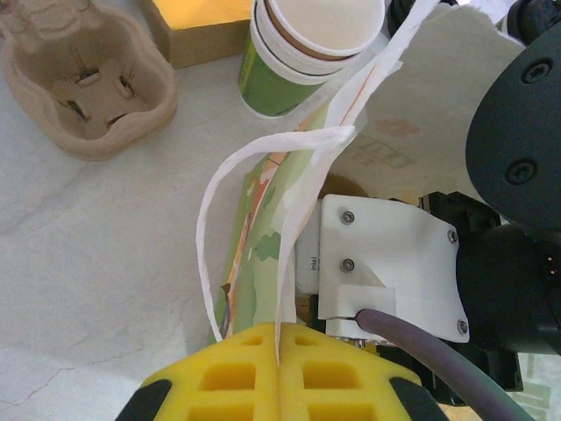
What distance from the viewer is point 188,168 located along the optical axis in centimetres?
32.4

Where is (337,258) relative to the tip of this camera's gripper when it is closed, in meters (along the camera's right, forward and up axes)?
(0.024, 0.042, 0.017)

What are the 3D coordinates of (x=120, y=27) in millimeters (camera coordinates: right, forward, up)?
(-122, 267, 144)

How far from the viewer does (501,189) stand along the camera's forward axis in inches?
2.97

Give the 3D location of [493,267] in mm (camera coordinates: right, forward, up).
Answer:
(87, 137, -22)

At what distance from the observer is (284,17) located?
21.6 centimetres

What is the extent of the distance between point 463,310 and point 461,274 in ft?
0.05

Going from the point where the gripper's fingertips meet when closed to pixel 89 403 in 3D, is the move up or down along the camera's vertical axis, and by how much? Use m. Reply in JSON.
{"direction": "down", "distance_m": 0.118}

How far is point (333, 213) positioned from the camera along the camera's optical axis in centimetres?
14.1

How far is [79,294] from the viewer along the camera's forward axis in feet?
0.92

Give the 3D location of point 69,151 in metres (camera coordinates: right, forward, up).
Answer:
(-0.148, 0.245, 0.043)

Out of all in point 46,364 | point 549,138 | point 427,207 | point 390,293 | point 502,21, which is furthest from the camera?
point 502,21

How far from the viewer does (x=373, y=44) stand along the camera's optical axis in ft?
1.37

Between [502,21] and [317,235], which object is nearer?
[317,235]

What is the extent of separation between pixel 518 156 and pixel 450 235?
0.297 feet

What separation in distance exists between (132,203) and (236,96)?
0.15 metres

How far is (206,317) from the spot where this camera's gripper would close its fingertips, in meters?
0.23

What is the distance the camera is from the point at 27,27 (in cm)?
24.2

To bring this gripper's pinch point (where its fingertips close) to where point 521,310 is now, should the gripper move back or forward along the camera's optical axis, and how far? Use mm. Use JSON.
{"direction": "forward", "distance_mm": 33}

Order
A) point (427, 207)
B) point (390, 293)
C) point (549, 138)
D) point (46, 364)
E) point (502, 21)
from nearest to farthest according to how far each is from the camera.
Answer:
point (549, 138), point (390, 293), point (427, 207), point (46, 364), point (502, 21)

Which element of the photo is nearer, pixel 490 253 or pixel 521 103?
pixel 521 103

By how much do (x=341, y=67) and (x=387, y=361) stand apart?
0.23 metres

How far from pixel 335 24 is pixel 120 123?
168mm

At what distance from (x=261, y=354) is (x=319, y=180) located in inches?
1.74

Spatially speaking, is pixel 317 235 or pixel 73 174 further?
pixel 73 174

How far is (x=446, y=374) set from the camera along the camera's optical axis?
7.0cm

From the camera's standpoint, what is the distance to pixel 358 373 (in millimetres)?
66
